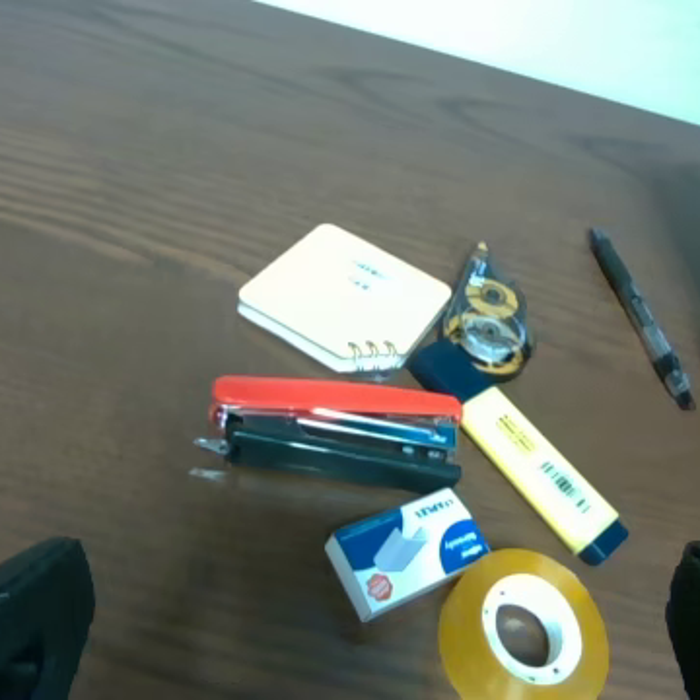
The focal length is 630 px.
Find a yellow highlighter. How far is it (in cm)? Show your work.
Pixel: (576, 512)
Endpoints: (420, 350), (611, 549)
Apparent size = √((611 - 420)² + (549 - 350)²) = 276 px
Actual size ≈ 11.4 cm
Depth = focal length × actual size / apparent size = 630 × 11.4 / 276 = 26.0 cm
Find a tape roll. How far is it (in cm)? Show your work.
Pixel: (516, 576)
Endpoints: (440, 624), (603, 624)
Apparent size = 603 - 440 = 163 px
Actual size ≈ 5.7 cm
Depth = focal length × actual size / apparent size = 630 × 5.7 / 163 = 22.0 cm
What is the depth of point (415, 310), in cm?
30.8
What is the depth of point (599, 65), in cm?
56.2
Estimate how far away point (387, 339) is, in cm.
29.0
